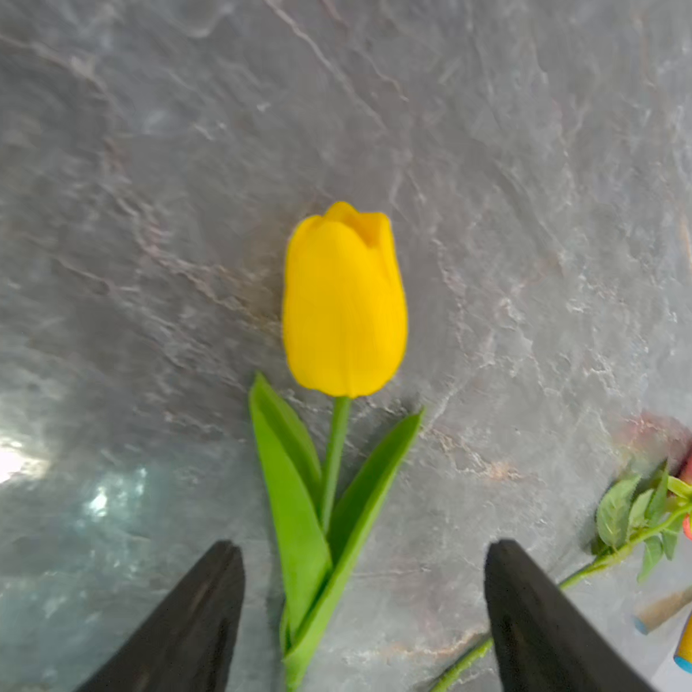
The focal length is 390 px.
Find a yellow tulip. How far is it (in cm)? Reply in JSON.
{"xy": [343, 286], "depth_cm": 8.9}
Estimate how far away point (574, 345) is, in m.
0.199
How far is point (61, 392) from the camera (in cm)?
9.2
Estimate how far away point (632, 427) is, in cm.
26.7
